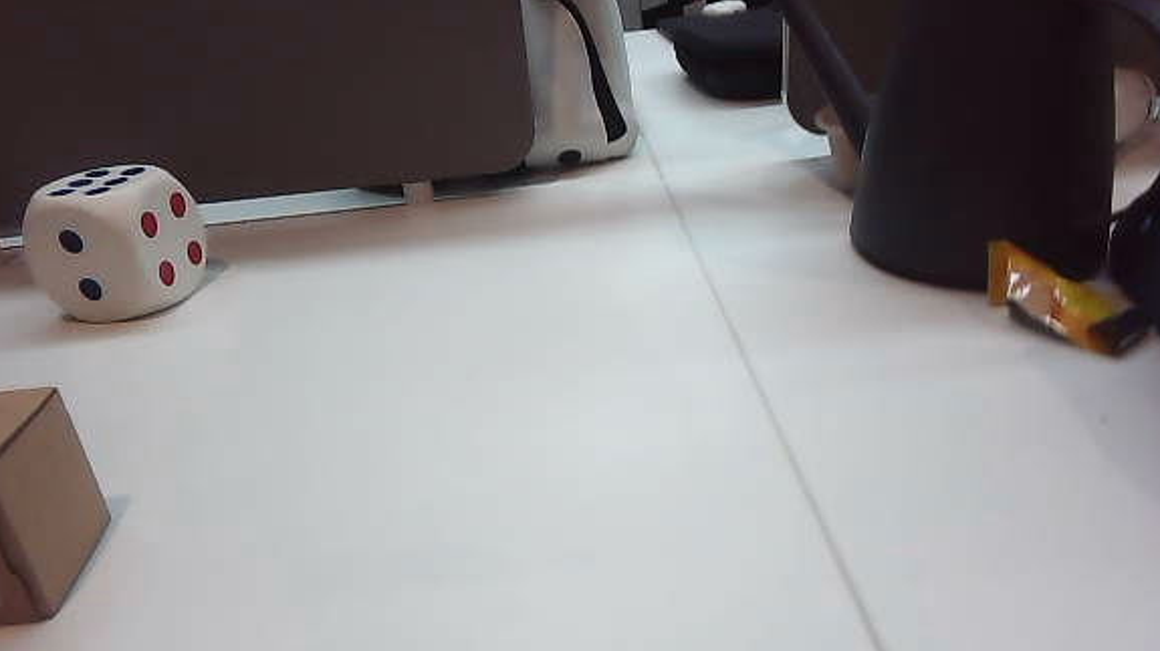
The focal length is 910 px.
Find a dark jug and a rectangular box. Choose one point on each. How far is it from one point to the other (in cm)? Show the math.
Dark jug: pixel (987, 144), depth ≈ 48.2 cm
Rectangular box: pixel (13, 516), depth ≈ 33.3 cm
Offset in the image plane ≈ 45.3 cm
Depth offset = 48.2 - 33.3 = 14.9 cm
Distance = √(offset in the image plane² + depth offset²) = √(45.3² + 14.9²) = 47.7 cm
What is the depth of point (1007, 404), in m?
0.41
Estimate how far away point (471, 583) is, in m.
0.34
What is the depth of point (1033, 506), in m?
0.35
